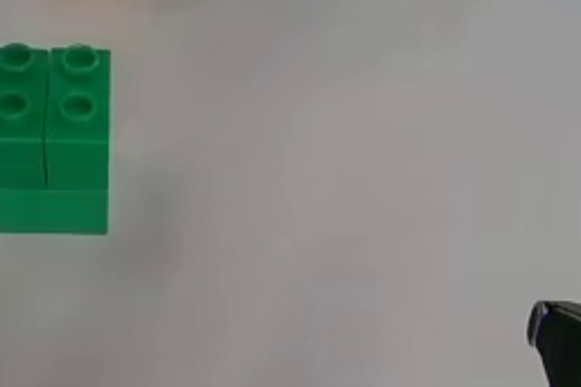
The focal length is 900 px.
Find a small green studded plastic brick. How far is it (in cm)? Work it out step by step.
Position in the image: (77, 114)
Edge pixels: (77, 46), (77, 188)
Size in the image = 188 − 46 = 142 px
Physical size ≈ 3.4 cm
Depth = focal length × physical size / size in the image = 900 × 3.4 / 142 = 21.5 cm
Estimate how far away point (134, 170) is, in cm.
24.8
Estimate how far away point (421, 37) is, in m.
0.29
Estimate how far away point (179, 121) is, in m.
0.26
